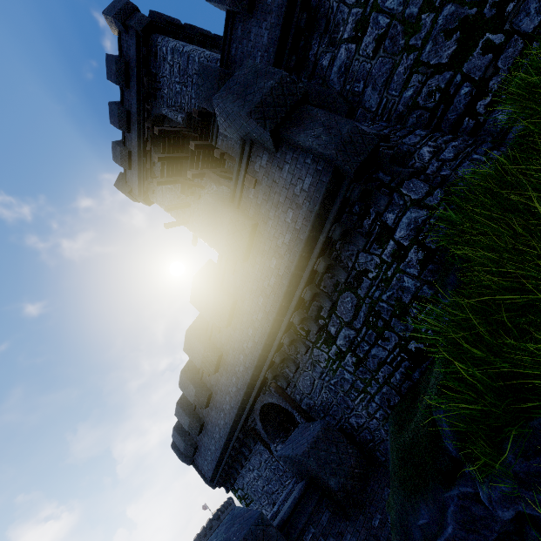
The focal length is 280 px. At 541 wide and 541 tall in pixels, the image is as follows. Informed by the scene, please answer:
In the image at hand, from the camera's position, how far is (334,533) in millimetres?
6721

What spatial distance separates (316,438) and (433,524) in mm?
4416

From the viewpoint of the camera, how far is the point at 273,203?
7241mm

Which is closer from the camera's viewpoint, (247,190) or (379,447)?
(247,190)

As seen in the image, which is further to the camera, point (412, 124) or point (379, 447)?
point (379, 447)

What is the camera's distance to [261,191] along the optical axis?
7354 mm

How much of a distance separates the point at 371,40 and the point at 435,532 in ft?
34.3

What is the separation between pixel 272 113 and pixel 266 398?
9.80 metres

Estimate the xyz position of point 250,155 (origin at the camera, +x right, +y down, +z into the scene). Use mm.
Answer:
(-515, -2956, 7202)

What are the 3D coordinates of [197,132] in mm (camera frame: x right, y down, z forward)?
(-3994, -7505, 15289)

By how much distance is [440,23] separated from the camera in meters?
6.59

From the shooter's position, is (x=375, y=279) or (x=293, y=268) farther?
(x=293, y=268)

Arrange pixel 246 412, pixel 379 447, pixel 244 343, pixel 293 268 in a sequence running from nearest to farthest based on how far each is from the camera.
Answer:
1. pixel 293 268
2. pixel 379 447
3. pixel 244 343
4. pixel 246 412

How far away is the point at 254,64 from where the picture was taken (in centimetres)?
659

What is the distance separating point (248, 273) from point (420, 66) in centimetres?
708

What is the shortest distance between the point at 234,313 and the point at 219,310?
536 mm

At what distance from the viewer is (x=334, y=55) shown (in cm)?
824

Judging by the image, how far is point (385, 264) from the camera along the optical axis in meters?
6.36

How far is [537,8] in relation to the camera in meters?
5.63

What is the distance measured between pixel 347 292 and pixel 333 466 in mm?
4694

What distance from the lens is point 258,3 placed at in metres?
8.66

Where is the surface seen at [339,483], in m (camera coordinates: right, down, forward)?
(1.77, 5.48, 7.14)

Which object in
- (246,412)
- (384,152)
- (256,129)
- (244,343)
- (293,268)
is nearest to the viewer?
(384,152)
